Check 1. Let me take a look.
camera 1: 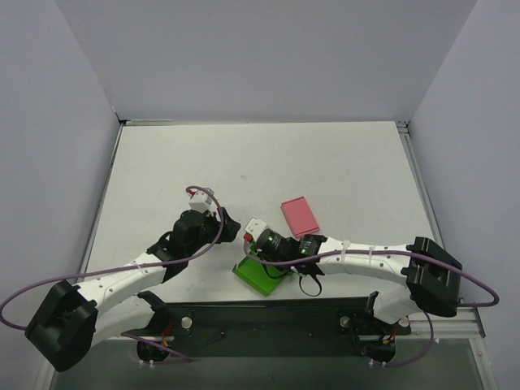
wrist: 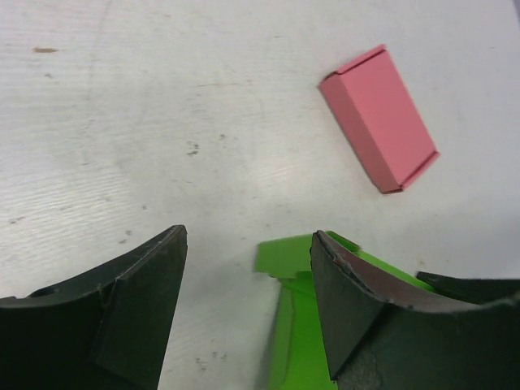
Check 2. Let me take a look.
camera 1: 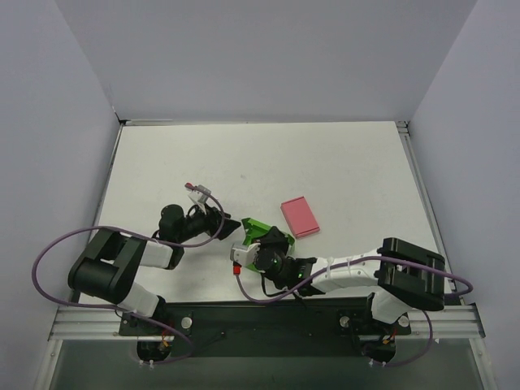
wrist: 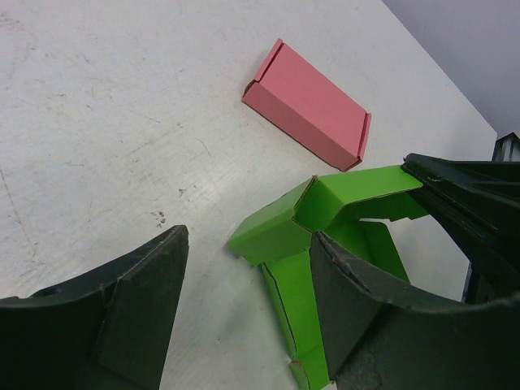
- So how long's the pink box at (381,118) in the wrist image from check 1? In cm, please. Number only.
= 12.7
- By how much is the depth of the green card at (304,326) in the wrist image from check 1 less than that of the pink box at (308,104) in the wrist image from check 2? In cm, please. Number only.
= 6.8
